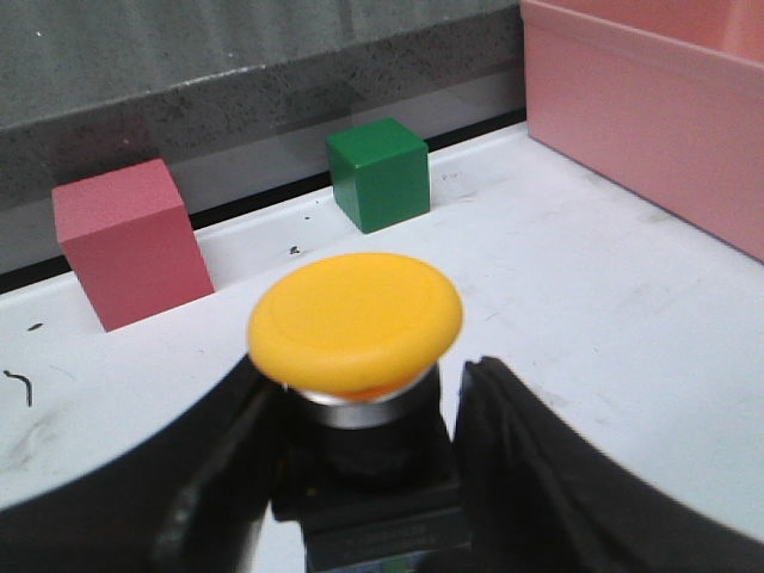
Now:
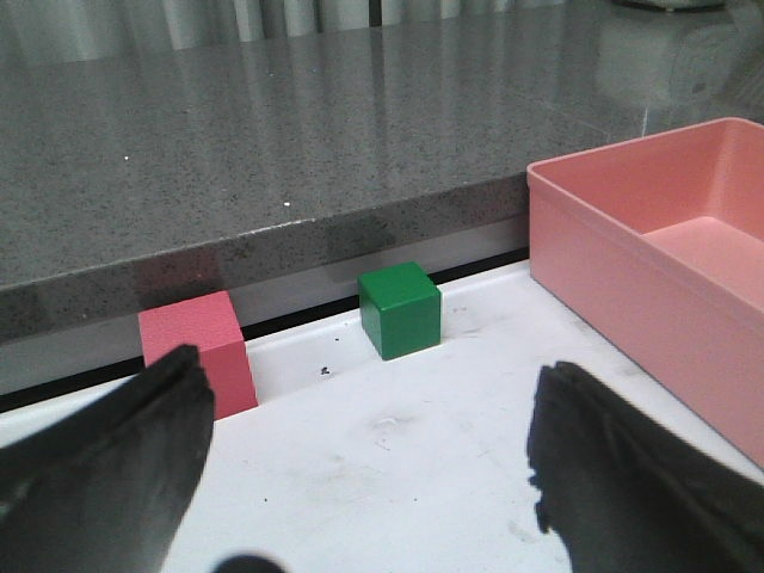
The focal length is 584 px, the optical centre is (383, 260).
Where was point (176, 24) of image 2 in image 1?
out of view
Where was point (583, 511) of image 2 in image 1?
on the gripper
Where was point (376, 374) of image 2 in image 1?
[356, 248]
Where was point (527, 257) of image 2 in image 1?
[523, 117]
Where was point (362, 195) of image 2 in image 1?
[322, 40]
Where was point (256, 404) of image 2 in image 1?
[212, 290]
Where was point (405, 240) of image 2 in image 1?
[379, 96]
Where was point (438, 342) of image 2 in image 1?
[428, 209]
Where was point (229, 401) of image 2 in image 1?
[178, 288]
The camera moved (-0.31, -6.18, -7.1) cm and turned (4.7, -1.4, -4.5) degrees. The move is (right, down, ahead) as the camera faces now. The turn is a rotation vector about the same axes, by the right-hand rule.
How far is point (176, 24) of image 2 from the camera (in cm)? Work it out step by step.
In image 1: out of view, so can't triangulate
Estimated depth ≈ 91.6 cm
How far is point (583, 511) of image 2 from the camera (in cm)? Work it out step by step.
In image 1: it moves with the camera, so can't triangulate
Estimated depth ≈ 9.2 cm
